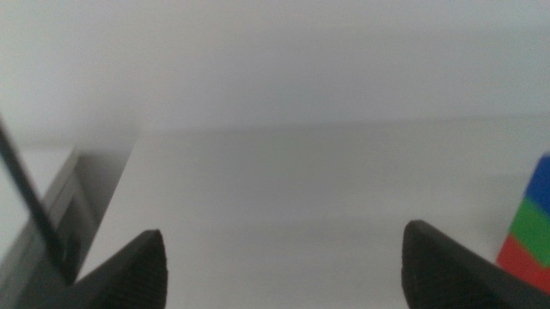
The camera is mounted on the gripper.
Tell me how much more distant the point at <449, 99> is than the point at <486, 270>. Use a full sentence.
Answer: The point at <449, 99> sits deeper in the scene than the point at <486, 270>, by 61.0 cm.
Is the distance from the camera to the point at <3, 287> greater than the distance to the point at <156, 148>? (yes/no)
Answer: no
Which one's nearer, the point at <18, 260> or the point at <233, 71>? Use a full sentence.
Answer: Between the point at <233, 71> and the point at <18, 260>, the nearer to the camera turns out to be the point at <18, 260>.
